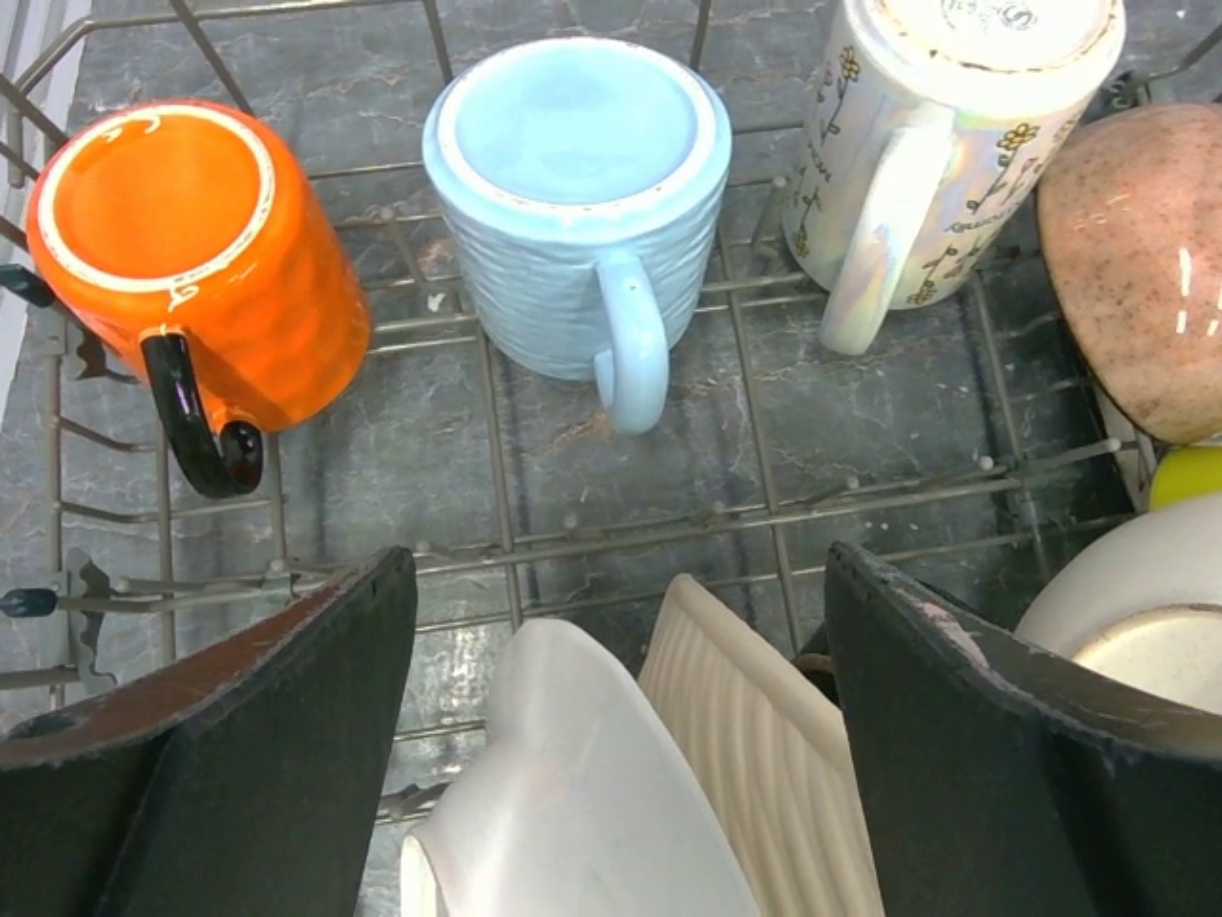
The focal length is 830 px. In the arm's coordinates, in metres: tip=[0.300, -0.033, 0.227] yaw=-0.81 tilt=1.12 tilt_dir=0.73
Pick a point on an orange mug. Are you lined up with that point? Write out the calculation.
Orange mug: at (184, 243)
Where the gripper would land if it went straight down: (597, 619)
Error right in the picture ≈ -0.129 m
Error up in the picture ≈ 0.107 m
Picture right, in the arm's axes = (cos(yaw), sin(yaw)) = (cos(-0.81), sin(-0.81)) = (0.689, -0.724)
Picture up, in the arm's axes = (-sin(yaw), cos(yaw)) = (0.724, 0.689)
Move = error right · picture right + error up · picture up = -0.129 · (0.689, -0.724) + 0.107 · (0.724, 0.689) = (-0.011, 0.167) m
Goal = tip + move = (0.300, -0.033) + (-0.011, 0.167) = (0.289, 0.134) m
Distance to move = √((-0.011)² + 0.167²) = 0.167 m
Lined up (within 0.02 m)? 0.167 ≥ 0.02, so no
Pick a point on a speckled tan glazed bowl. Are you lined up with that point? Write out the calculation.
Speckled tan glazed bowl: at (1196, 214)
Where the gripper would land if it went straight down: (597, 619)
Error right in the picture ≈ 0.191 m
Error up in the picture ≈ 0.119 m
Picture right, in the arm's axes = (cos(yaw), sin(yaw)) = (cos(-0.81), sin(-0.81)) = (0.689, -0.724)
Picture up, in the arm's axes = (-sin(yaw), cos(yaw)) = (0.724, 0.689)
Move = error right · picture right + error up · picture up = 0.191 · (0.689, -0.724) + 0.119 · (0.724, 0.689) = (0.218, -0.056) m
Goal = tip + move = (0.300, -0.033) + (0.218, -0.056) = (0.518, -0.089) m
Distance to move = √(0.218² + (-0.056)²) = 0.225 m
Lined up (within 0.02 m)? 0.225 ≥ 0.02, so no
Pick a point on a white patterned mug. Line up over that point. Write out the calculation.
White patterned mug: at (961, 81)
Where the gripper would land if it went straight down: (597, 619)
Error right in the picture ≈ 0.105 m
Error up in the picture ≈ 0.146 m
Picture right, in the arm's axes = (cos(yaw), sin(yaw)) = (cos(-0.81), sin(-0.81)) = (0.689, -0.724)
Picture up, in the arm's axes = (-sin(yaw), cos(yaw)) = (0.724, 0.689)
Move = error right · picture right + error up · picture up = 0.105 · (0.689, -0.724) + 0.146 · (0.724, 0.689) = (0.178, 0.025) m
Goal = tip + move = (0.300, -0.033) + (0.178, 0.025) = (0.478, -0.008) m
Distance to move = √(0.178² + 0.025²) = 0.180 m
Lined up before moving (within 0.02 m)? 0.180 ≥ 0.02, so no
